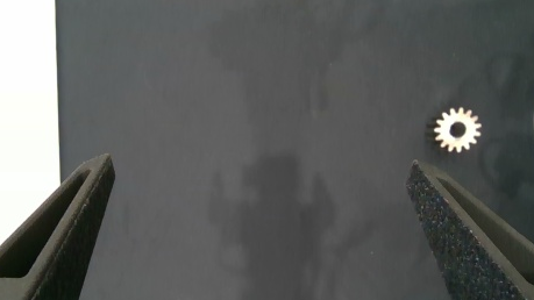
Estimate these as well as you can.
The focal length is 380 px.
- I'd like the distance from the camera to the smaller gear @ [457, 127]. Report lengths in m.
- 0.368 metres
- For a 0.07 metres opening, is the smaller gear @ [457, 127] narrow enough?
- yes
